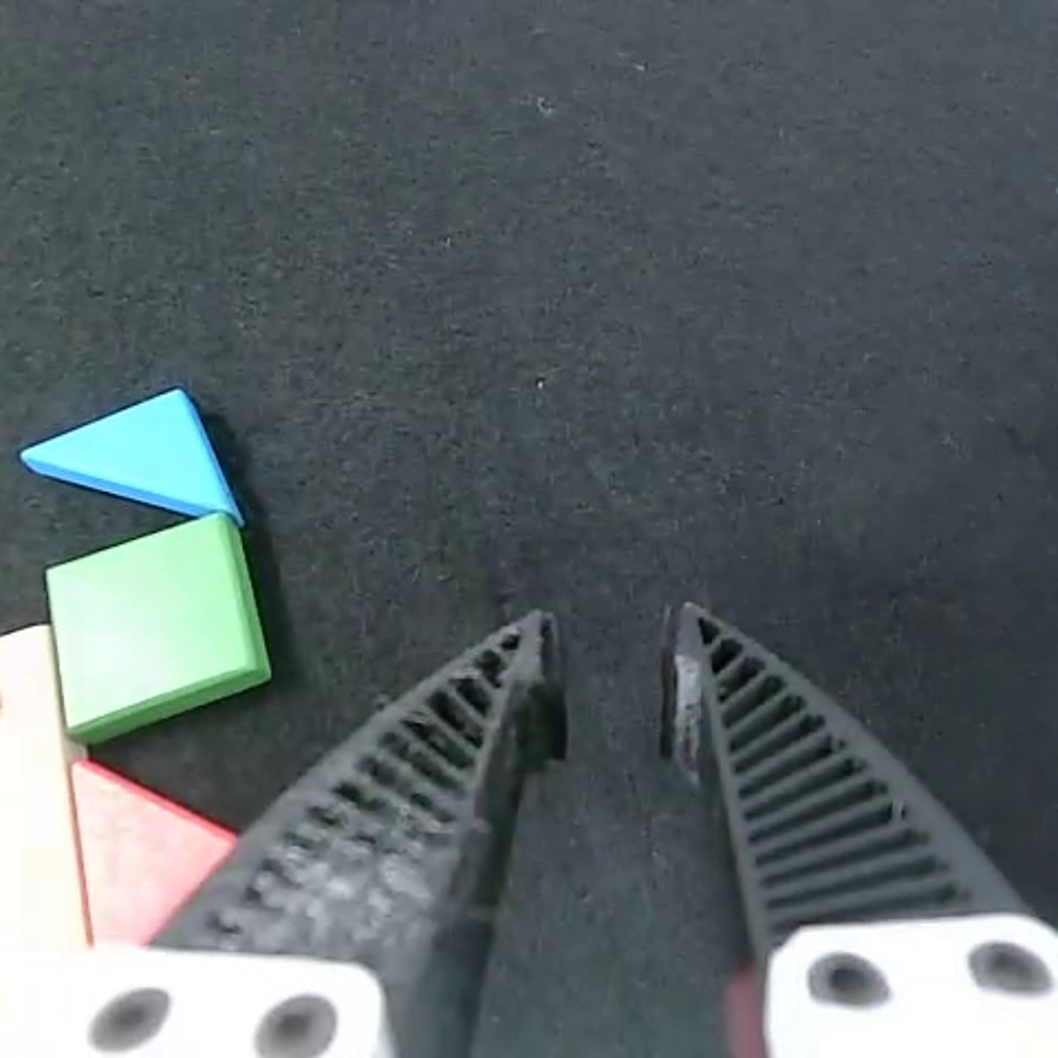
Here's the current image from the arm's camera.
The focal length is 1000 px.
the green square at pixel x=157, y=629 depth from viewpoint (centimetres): 19
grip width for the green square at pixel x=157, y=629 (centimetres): 4
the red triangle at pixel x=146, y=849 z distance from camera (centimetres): 17
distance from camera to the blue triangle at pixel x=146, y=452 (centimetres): 20
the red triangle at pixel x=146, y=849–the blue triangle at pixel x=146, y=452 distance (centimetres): 8
